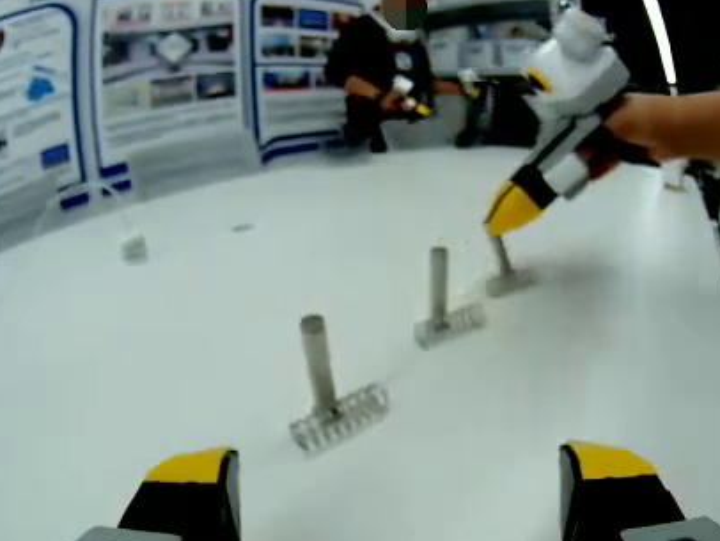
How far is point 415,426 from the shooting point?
0.18 meters

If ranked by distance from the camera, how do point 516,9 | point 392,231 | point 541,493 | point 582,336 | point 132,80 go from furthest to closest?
point 516,9, point 132,80, point 392,231, point 582,336, point 541,493

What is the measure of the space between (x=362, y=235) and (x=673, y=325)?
0.36 meters

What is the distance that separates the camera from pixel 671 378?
17.3cm

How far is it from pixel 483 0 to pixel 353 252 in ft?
8.53

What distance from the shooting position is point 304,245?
0.45 metres

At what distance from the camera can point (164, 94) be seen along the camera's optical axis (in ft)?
5.80

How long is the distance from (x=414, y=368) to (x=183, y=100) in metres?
2.22

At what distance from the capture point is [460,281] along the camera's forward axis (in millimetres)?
333

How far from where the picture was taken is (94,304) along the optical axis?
0.34 metres

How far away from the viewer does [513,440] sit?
16.1cm

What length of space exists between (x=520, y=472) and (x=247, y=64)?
2475mm

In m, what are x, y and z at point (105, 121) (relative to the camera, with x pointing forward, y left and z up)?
(1.589, 1.404, 0.803)

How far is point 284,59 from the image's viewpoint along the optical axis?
7.173ft

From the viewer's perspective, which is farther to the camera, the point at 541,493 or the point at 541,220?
the point at 541,220

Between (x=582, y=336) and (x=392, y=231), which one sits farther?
(x=392, y=231)

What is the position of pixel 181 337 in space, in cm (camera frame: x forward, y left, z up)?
(27.1, 14.2, -5.2)

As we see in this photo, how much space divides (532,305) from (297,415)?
201 mm

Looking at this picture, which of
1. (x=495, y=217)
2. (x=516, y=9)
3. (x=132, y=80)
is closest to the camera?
(x=495, y=217)

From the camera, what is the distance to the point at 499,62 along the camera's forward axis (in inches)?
87.79

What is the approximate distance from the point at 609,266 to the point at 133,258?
1.818ft

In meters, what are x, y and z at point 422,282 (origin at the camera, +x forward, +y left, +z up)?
(0.335, -0.057, -0.011)

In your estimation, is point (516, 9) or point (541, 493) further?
point (516, 9)
